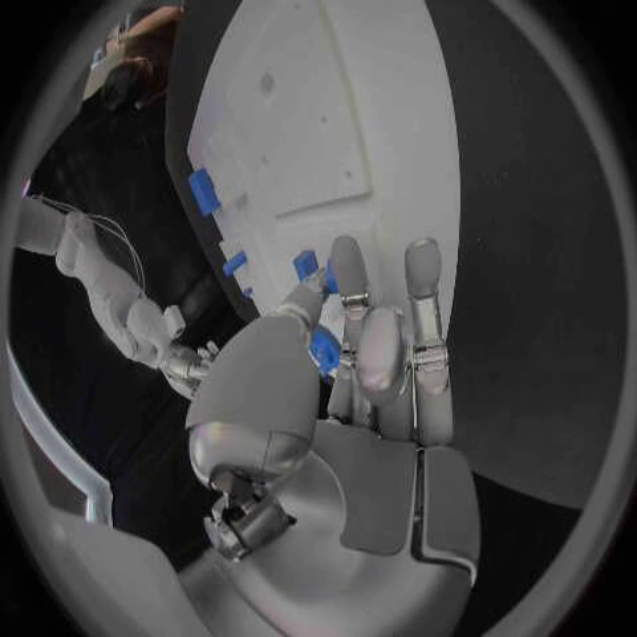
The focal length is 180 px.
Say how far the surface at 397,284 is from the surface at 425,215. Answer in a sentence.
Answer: The actual distance between the surface at 397,284 and the surface at 425,215 is close to 4.6 cm.
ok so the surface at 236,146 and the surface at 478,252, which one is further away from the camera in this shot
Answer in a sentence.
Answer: Depth comparison of the surface at 236,146 and the surface at 478,252: the farther is the surface at 236,146.
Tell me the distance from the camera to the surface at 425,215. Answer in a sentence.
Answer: Measured from the camera, the surface at 425,215 is 8.8 cm away.
